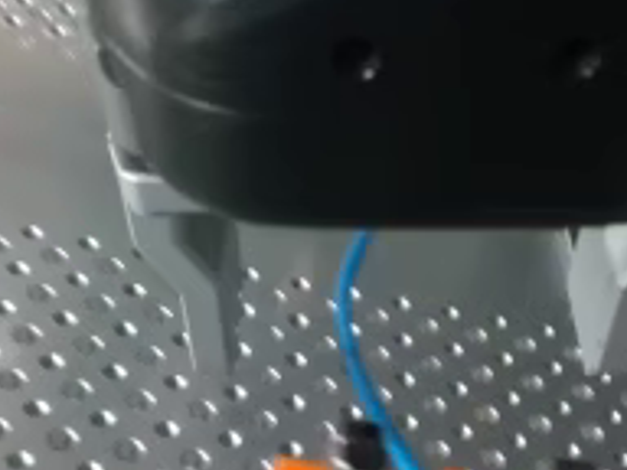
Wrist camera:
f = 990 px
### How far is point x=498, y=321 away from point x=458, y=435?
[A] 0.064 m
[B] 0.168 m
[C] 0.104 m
[A]

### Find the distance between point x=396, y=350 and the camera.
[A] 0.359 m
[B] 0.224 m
[A]

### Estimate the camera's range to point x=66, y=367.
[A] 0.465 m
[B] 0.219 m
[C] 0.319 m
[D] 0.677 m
[C]

